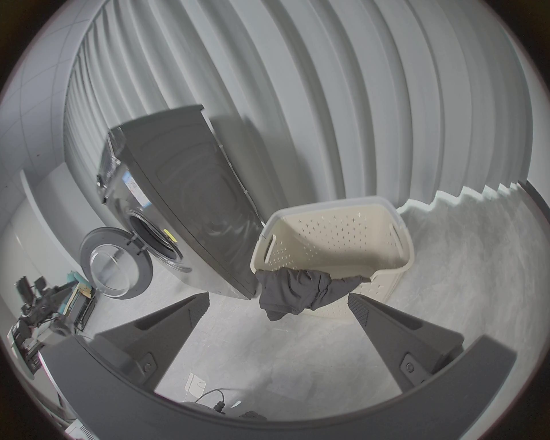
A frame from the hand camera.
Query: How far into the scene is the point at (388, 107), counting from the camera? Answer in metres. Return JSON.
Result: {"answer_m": 0.439}
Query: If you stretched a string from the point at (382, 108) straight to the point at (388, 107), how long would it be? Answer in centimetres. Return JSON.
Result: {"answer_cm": 2.8}
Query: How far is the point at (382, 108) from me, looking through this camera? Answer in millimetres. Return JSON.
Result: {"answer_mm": 457}
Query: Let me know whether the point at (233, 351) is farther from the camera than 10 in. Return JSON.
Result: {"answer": true}
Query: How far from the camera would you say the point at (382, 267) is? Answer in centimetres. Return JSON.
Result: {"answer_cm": 42.7}
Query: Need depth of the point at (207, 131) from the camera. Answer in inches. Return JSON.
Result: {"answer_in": 21.0}
